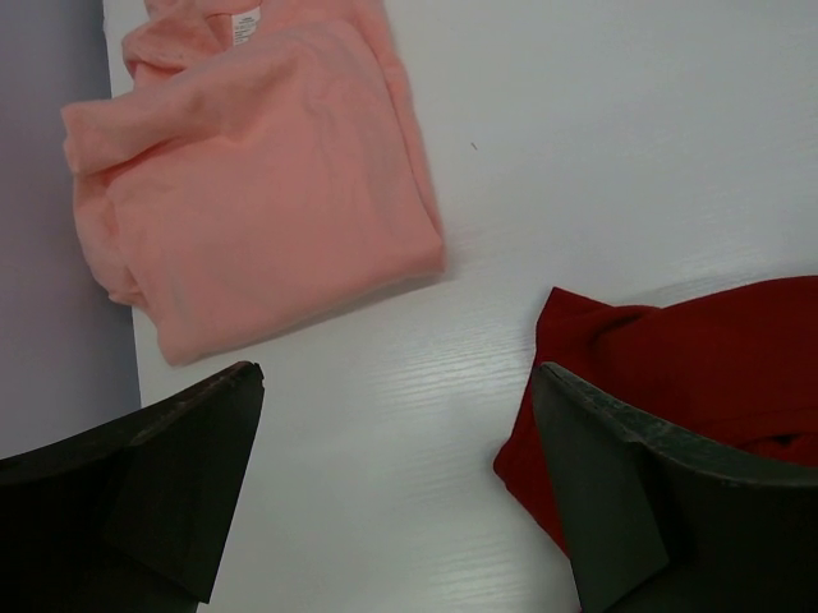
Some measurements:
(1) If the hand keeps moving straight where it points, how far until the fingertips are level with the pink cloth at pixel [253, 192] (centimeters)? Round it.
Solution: 18 cm.
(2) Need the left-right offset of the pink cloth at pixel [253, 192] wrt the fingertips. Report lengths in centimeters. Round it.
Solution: Left by 10 cm.
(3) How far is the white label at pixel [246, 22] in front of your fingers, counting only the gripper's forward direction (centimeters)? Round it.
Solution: 34 cm.
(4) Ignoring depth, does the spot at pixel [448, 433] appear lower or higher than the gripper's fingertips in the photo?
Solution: Lower.
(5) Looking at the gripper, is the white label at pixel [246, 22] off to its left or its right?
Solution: Left.
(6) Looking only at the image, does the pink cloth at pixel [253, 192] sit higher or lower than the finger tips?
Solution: Higher.
